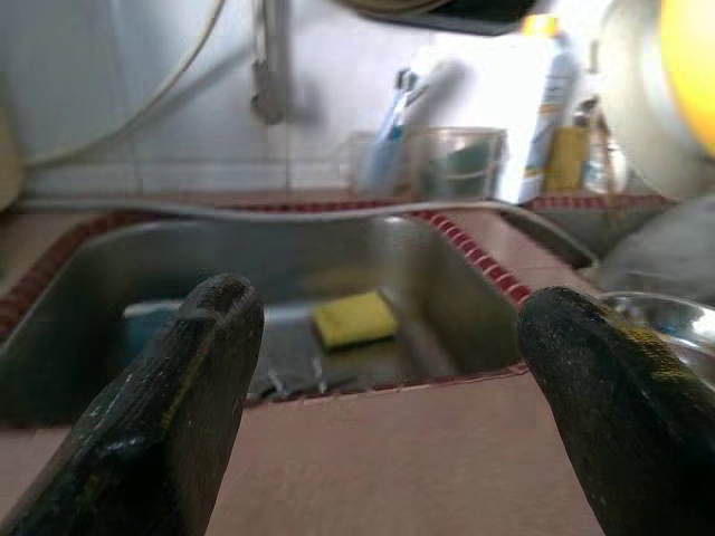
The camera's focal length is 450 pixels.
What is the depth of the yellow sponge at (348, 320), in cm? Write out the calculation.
Actual size ~ 9.7 cm
Opposite edges: (318, 328), (390, 311)
Size in pixels = sqrt((390 - 318)**2 + (328 - 311)**2) = 74 px
Distance from the camera = focal length * actual size / size in pixels = 450 * 9.7 / 74 = 59.0 cm
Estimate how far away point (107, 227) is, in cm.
48.7
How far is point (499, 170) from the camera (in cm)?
59.8
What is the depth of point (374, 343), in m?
0.573
